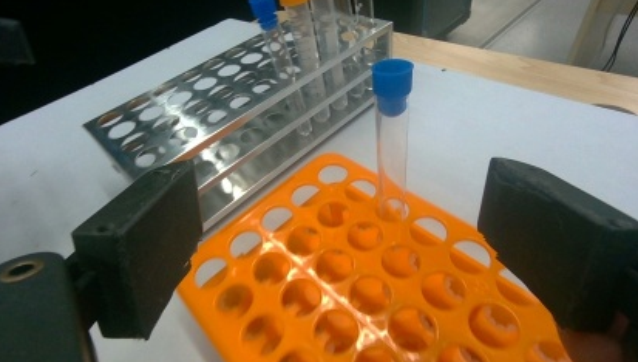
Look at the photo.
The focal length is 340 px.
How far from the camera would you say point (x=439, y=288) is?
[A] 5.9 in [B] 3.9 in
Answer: [A] 5.9 in
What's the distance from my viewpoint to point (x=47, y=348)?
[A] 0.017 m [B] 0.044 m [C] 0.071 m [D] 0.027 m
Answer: [B] 0.044 m
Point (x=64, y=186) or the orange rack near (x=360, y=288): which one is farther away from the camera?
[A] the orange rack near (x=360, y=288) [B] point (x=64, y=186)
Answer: [B] point (x=64, y=186)
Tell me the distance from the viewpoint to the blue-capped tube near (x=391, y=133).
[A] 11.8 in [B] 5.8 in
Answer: [B] 5.8 in
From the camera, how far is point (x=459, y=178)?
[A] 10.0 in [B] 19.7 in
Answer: [A] 10.0 in
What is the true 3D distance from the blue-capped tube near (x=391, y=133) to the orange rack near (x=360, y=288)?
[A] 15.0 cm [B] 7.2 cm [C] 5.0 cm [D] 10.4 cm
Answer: [B] 7.2 cm
